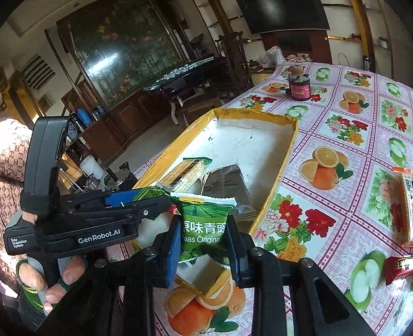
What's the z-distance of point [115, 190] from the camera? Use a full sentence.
In this image, the depth of point [115, 190] is roughly 24.6 centimetres.
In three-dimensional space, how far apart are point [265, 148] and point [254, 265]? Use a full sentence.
Point [265, 148] and point [254, 265] are 23.2 centimetres apart.
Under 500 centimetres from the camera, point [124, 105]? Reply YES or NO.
YES
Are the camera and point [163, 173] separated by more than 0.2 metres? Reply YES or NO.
YES
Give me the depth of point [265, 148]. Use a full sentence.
The camera is separated from point [265, 148] by 27.1 centimetres.
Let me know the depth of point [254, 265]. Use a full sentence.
The distance from the camera to point [254, 265] is 6.7 centimetres.
